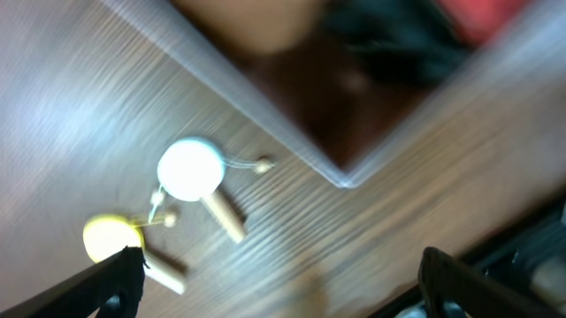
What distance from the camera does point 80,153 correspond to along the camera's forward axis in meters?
0.23

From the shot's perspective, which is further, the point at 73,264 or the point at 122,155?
the point at 73,264

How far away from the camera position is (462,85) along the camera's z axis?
0.24 meters

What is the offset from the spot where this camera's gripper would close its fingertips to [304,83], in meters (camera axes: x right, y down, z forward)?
(0.018, -0.094, 0.131)

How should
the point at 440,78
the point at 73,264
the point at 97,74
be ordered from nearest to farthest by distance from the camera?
the point at 97,74, the point at 440,78, the point at 73,264

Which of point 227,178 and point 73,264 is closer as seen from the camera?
point 227,178

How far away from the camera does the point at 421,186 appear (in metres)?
0.28

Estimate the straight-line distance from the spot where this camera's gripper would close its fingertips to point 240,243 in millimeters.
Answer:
201

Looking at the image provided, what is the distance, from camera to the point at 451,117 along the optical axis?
251 millimetres

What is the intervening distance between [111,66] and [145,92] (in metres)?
0.03

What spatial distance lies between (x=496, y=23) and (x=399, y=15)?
80 millimetres

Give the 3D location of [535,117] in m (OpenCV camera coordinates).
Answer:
(0.230, -0.038, 0.259)

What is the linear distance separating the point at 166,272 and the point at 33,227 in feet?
0.41

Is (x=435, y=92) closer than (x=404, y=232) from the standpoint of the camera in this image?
Yes

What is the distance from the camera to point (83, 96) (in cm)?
21.4

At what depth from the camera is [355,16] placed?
8.24 inches

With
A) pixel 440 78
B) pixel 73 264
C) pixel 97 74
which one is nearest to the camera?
pixel 97 74

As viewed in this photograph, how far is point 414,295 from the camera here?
342mm

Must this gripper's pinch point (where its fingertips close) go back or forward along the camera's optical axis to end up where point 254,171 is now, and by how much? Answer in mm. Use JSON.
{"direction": "forward", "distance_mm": 158}

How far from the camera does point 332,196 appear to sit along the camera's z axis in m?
0.27

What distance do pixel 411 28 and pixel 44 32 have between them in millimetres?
262

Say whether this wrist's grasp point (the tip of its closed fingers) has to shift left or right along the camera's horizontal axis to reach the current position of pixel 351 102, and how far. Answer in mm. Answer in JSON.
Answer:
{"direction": "right", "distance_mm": 57}

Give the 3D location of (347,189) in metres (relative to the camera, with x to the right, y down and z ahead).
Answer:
(0.060, 0.028, 0.272)

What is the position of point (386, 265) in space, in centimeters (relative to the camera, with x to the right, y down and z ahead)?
(11.4, 11.8, 31.8)

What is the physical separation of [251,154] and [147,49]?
111 millimetres

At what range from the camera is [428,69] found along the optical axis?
0.23 metres

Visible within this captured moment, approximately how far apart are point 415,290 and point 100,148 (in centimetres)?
36.4
